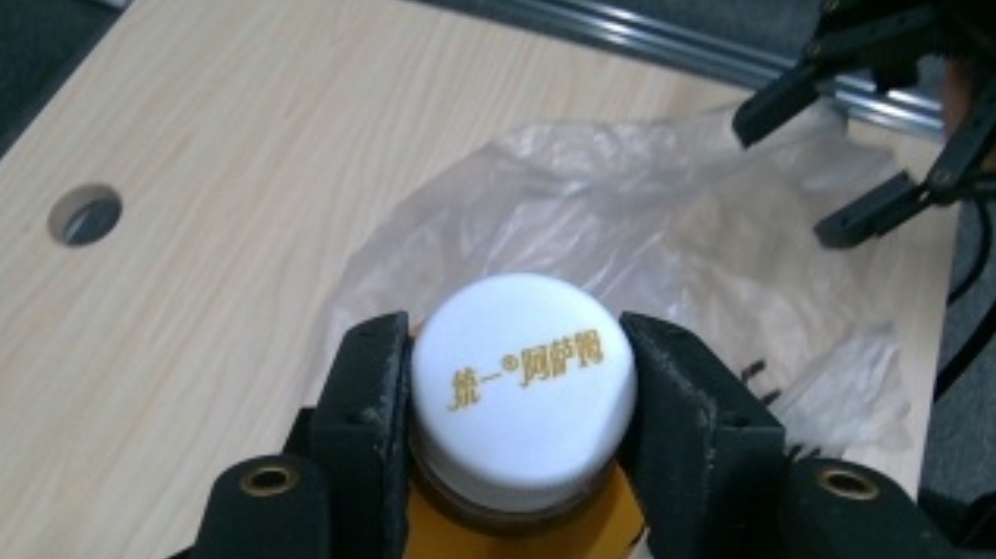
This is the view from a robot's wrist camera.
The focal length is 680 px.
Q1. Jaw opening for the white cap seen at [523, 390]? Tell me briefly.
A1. Around 29 millimeters across.

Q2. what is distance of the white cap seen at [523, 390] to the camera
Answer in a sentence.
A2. The camera is 90 millimeters from the white cap seen at [523, 390].

